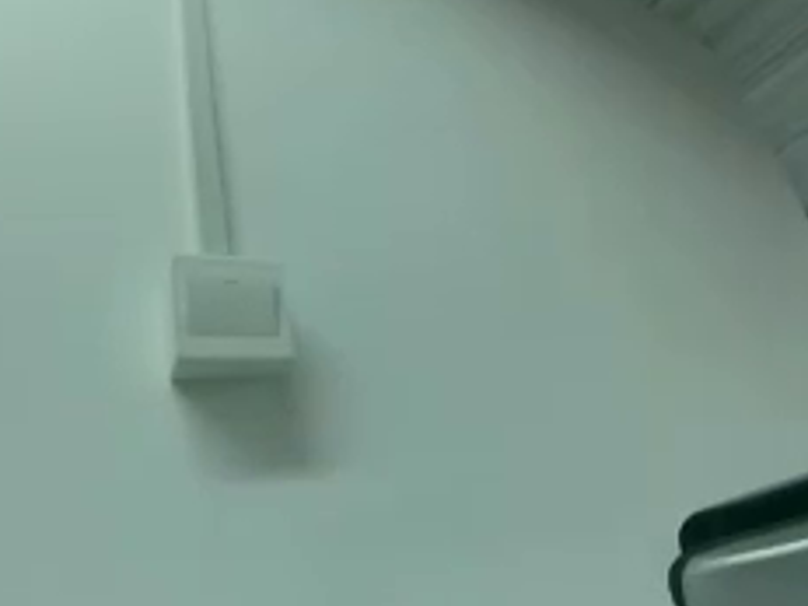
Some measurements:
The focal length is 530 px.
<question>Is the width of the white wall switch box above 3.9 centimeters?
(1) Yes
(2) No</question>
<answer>1</answer>
